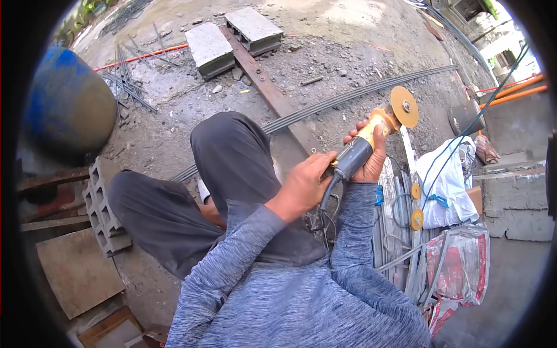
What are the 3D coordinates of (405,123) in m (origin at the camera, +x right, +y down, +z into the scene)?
(0.263, -0.115, 0.325)

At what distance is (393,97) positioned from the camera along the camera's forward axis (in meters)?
0.319

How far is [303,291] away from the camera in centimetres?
25.6

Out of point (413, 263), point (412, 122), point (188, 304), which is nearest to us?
point (188, 304)

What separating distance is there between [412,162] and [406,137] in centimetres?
13.7

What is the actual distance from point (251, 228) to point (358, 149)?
249 millimetres

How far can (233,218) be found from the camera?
13.67 inches

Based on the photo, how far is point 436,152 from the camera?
2.331ft

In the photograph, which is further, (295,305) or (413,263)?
(413,263)

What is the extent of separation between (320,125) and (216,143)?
2.140 feet

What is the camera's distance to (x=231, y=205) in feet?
1.097

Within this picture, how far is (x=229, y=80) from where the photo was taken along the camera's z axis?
2.624ft

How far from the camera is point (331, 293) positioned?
0.784 feet

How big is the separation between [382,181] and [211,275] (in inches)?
30.92

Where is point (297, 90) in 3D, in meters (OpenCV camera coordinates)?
(0.050, -0.432, 0.843)

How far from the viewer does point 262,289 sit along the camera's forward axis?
0.267m

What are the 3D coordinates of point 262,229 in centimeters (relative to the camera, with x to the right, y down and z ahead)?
(-4.3, 9.3, 28.9)

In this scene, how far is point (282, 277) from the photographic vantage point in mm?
313

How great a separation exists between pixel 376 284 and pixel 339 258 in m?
0.122

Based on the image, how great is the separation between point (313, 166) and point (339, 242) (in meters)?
0.209

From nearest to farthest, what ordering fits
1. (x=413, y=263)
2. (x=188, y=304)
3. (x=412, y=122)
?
(x=188, y=304)
(x=412, y=122)
(x=413, y=263)

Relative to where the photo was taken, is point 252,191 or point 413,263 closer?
point 252,191

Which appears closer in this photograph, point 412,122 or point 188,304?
point 188,304
